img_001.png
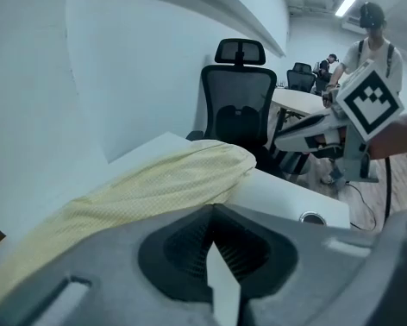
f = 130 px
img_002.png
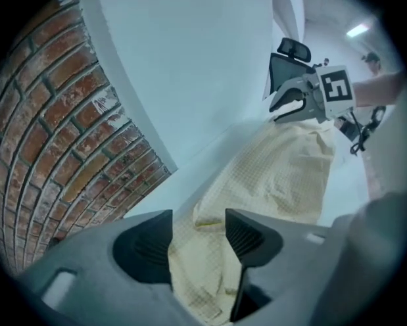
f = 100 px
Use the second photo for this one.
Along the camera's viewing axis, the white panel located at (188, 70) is 9.1cm out.
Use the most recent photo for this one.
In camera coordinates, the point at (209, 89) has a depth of 13.1cm.
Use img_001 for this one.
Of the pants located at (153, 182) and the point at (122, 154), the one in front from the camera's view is the pants located at (153, 182).
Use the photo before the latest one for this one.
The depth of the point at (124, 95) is 45.7cm.
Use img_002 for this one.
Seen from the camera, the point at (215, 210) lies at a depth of 14.9cm.
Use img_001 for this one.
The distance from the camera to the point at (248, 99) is 79.9cm.
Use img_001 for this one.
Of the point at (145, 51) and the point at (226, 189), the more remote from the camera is the point at (145, 51).
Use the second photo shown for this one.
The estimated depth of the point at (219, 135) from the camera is 23.7cm.
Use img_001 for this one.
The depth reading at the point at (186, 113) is 81.3cm.
